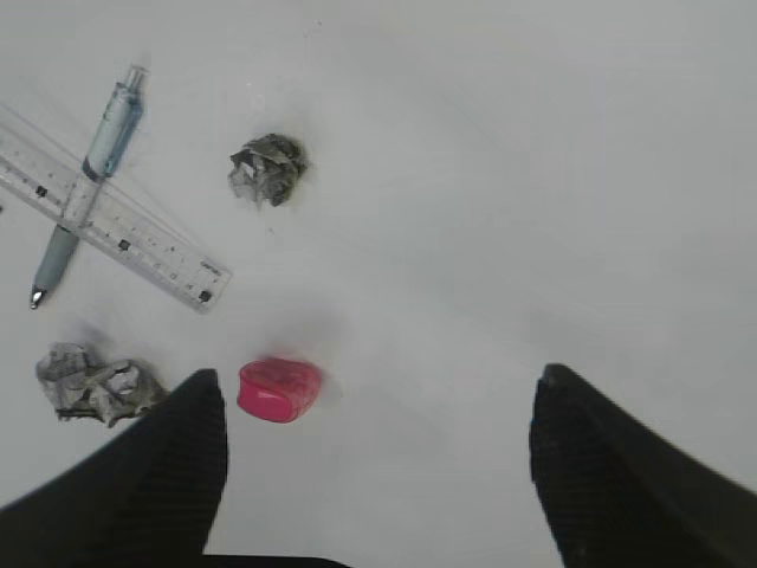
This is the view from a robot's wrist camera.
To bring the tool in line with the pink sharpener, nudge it left.
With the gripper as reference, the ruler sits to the left.
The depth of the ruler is 31.5 cm.
